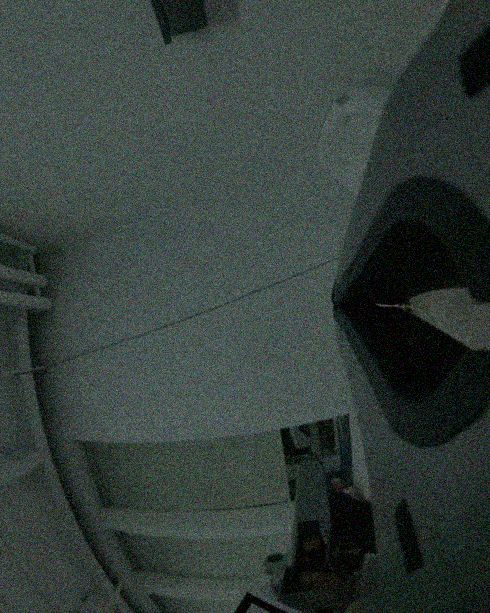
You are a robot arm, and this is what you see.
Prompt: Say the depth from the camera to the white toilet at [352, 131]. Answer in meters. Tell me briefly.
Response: Looks like 0.68 meters.

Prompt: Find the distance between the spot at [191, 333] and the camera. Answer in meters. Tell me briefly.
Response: 1.36 meters from the camera.

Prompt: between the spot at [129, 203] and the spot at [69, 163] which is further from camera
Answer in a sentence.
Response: It's the spot at [129, 203].

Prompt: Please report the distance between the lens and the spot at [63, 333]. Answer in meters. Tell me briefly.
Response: 1.40 meters from the camera.

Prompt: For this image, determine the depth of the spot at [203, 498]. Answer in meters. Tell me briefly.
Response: Approximately 1.45 meters.

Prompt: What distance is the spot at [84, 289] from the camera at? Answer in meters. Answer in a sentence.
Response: It's about 1.41 meters away.

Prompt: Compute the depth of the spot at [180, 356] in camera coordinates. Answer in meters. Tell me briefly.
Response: 1.36 meters from the camera.

